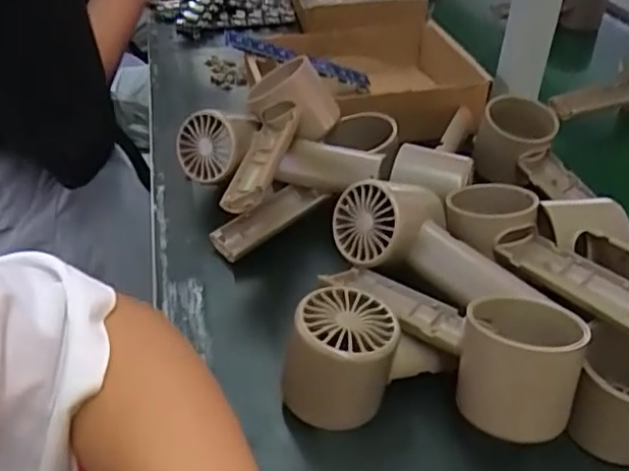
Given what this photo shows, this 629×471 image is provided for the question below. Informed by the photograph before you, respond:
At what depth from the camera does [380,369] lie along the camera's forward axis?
34.1 centimetres

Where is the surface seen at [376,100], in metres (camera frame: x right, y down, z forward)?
(0.052, -0.115, 0.544)

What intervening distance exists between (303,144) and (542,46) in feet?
0.819

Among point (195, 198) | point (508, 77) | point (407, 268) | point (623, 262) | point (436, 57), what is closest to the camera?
point (623, 262)

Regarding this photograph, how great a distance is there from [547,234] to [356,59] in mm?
372

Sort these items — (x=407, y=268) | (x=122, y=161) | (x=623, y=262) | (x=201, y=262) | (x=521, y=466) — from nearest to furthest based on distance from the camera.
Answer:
(x=521, y=466) < (x=623, y=262) < (x=407, y=268) < (x=201, y=262) < (x=122, y=161)

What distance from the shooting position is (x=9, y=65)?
74.7 cm

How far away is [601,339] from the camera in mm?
332

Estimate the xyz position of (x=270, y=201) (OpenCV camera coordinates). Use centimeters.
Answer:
(-3.2, -2.5, 47.5)

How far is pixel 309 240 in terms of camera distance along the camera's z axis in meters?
0.446

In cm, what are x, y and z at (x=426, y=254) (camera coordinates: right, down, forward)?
(7.1, 1.2, 40.2)

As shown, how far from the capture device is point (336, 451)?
0.338 metres

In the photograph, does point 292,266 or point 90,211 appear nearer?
point 292,266

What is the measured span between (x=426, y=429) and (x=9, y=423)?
0.651 feet

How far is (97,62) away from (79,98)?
7.9cm

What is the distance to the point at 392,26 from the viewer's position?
0.711 meters

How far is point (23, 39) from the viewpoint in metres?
0.706

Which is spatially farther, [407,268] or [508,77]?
[508,77]

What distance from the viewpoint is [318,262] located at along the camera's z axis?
0.435 m

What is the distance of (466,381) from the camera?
12.48 inches

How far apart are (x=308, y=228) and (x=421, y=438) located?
0.563 ft

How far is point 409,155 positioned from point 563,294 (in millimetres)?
162

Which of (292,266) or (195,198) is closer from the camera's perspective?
(292,266)
